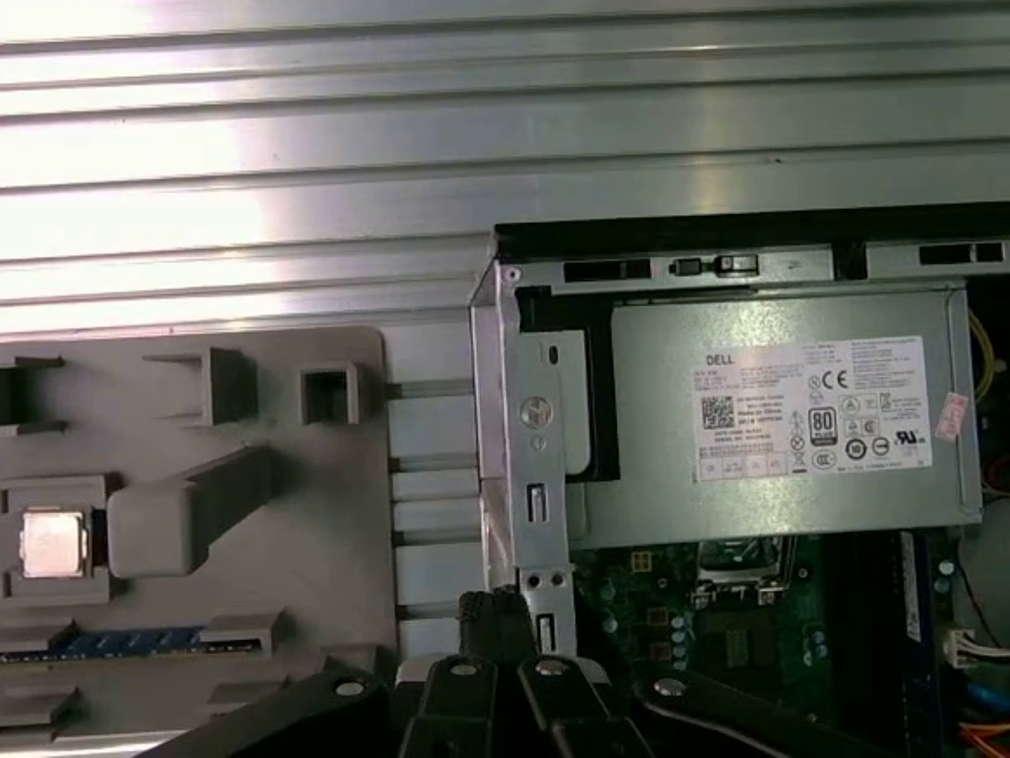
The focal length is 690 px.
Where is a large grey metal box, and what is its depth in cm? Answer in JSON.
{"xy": [765, 506], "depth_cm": 21.8}
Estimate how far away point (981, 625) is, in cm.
36.2
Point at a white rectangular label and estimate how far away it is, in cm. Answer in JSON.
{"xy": [830, 409], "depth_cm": 21.9}
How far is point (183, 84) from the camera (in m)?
0.377
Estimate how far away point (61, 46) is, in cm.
37.6
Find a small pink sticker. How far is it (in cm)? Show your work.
Pixel: (951, 423)
Edges: (946, 438), (959, 393)
Span in the image = sqrt((959 - 946)^2 + (438 - 393)^2) = 47 px
Real span ≈ 1.5 cm
Distance from the camera = focal length * real span / span in the image = 690 * 1.5 / 47 = 22.0 cm
